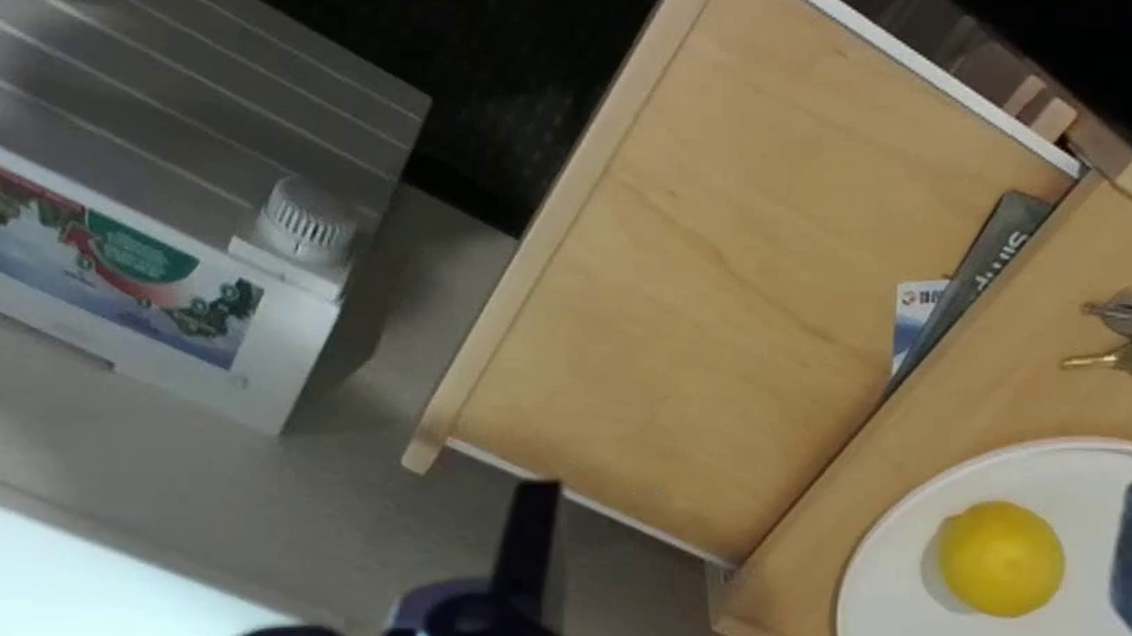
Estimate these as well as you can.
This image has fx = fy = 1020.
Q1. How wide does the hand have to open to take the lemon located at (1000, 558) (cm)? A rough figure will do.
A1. 8cm

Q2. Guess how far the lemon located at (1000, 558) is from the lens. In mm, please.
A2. 611mm

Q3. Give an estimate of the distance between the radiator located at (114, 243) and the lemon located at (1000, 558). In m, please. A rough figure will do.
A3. 0.61m

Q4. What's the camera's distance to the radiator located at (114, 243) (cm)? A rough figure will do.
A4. 68cm

